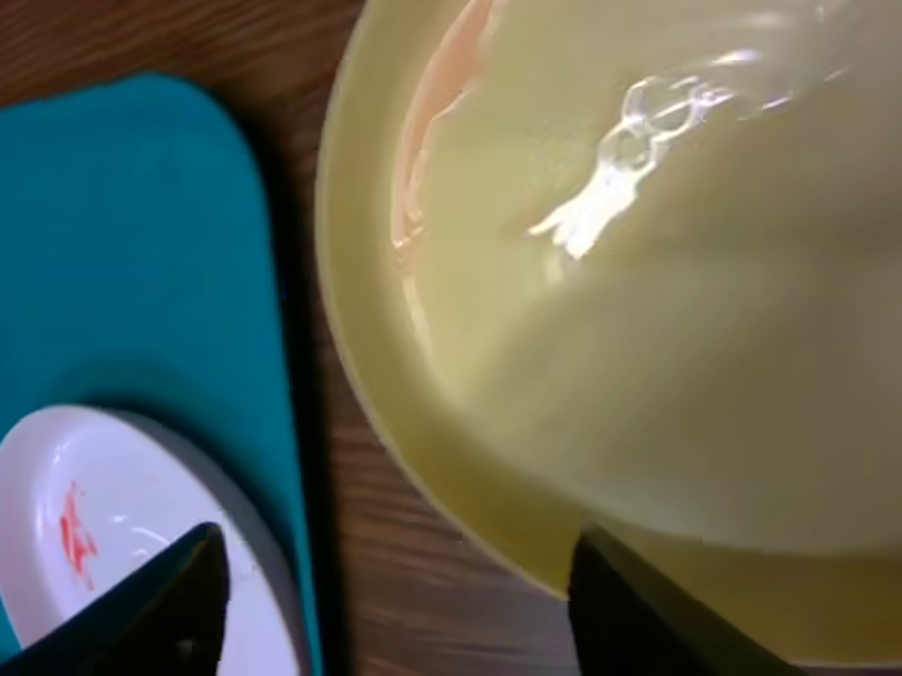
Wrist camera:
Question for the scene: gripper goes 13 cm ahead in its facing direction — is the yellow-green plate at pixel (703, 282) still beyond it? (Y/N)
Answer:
N.
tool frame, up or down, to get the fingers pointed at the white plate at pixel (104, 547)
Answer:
Down.
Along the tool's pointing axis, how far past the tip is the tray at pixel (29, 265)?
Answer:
18.2 cm.
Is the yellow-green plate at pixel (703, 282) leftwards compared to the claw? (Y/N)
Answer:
N.
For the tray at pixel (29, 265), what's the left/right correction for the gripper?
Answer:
Left: 16.3 cm.
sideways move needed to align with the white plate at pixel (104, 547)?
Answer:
Left: 13.7 cm.
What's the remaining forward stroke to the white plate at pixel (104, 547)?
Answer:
14.2 cm.
